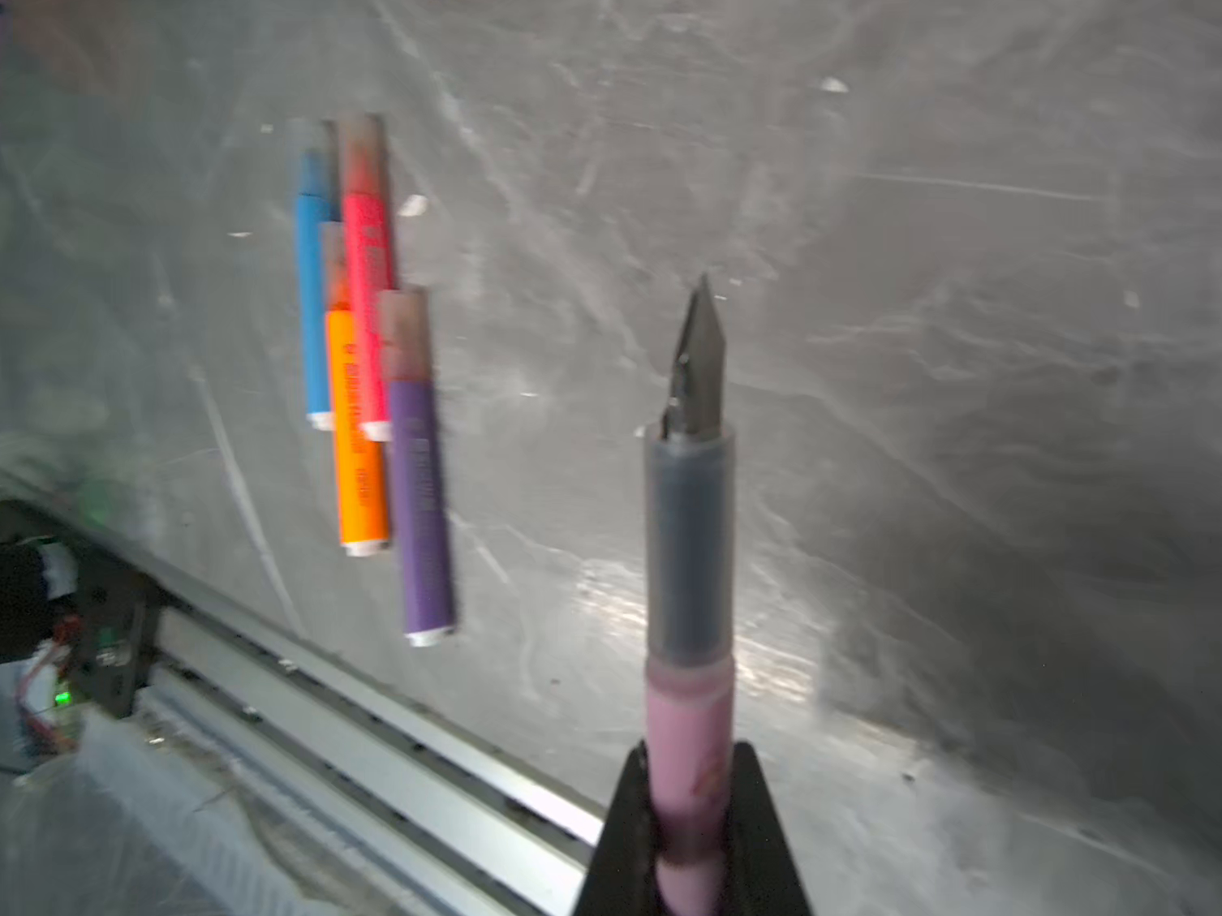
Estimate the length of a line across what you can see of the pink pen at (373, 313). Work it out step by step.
Physical span ~ 13.9 cm
Edges: (358, 116), (384, 441)
Span in the image = sqrt((384 - 358)**2 + (441 - 116)**2) = 326 px
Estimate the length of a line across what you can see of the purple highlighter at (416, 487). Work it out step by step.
Physical span ~ 13.3 cm
Edges: (398, 291), (431, 645)
Span in the image = sqrt((431 - 398)**2 + (645 - 291)**2) = 356 px
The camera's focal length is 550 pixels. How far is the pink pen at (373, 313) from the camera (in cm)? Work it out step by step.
Distance from the camera = focal length * physical span / span in the image = 550 * 13.9 / 326 = 23.5 cm
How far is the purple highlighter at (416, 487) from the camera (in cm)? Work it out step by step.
Distance from the camera = focal length * physical span / span in the image = 550 * 13.3 / 356 = 20.5 cm
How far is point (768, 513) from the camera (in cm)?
17.0
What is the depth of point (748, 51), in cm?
17.7
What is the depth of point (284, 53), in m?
0.275
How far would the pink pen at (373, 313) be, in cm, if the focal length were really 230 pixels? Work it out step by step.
Distance from the camera = focal length * physical span / span in the image = 230 * 13.9 / 326 = 9.8 cm
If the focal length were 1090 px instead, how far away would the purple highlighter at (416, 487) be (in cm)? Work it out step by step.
Distance from the camera = focal length * physical span / span in the image = 1090 * 13.3 / 356 = 40.7 cm
